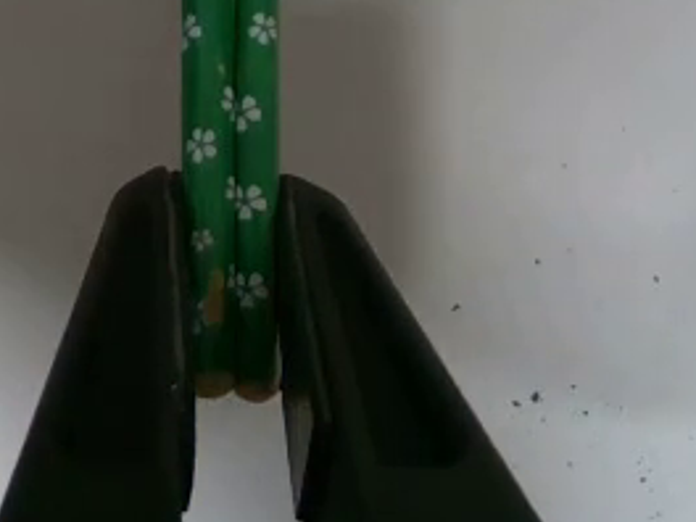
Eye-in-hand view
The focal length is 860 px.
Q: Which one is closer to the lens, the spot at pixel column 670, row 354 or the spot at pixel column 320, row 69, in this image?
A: the spot at pixel column 320, row 69
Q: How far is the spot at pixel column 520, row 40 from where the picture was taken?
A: 5.8 inches
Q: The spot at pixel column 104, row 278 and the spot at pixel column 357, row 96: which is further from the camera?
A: the spot at pixel column 357, row 96
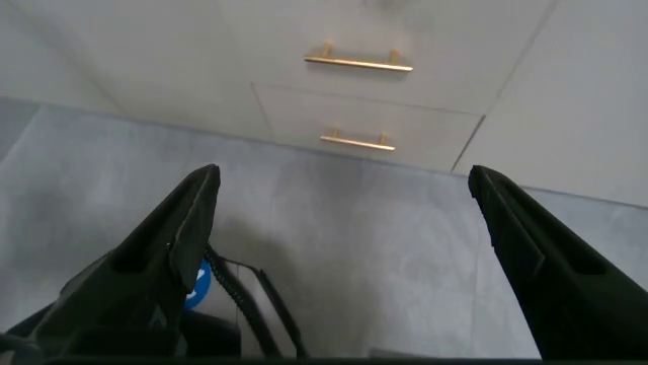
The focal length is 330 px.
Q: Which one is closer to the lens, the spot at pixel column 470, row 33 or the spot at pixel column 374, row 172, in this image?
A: the spot at pixel column 470, row 33
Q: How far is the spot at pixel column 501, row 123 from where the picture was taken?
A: 21.6 inches
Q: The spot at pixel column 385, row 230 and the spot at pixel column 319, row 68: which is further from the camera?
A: the spot at pixel column 385, row 230
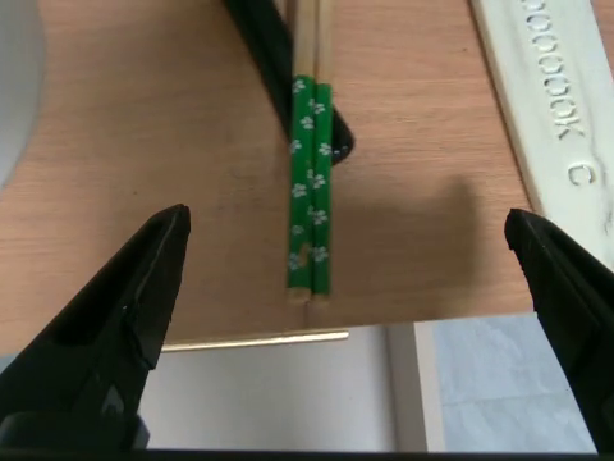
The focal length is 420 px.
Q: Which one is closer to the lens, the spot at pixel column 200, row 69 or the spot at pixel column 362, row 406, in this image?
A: the spot at pixel column 200, row 69
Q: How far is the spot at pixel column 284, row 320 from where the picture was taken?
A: 5.5 inches
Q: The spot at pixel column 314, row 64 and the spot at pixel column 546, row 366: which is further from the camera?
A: the spot at pixel column 546, row 366
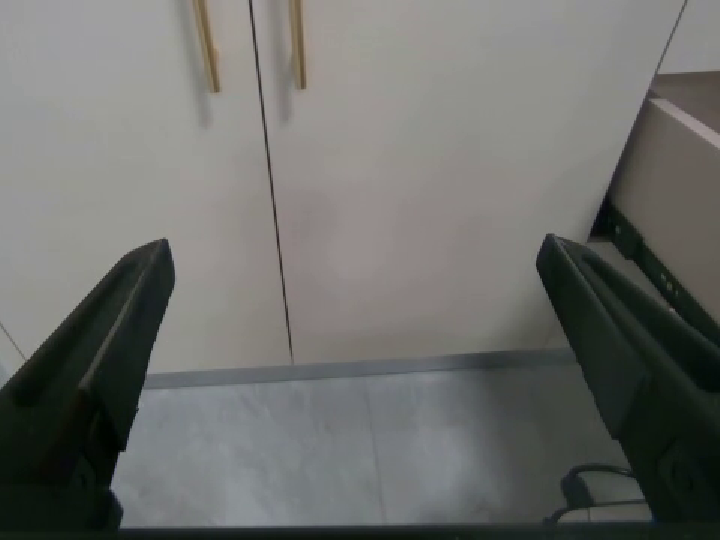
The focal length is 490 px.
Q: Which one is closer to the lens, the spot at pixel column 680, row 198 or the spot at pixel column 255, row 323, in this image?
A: the spot at pixel column 680, row 198
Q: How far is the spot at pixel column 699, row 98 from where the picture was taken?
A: 24.6 inches
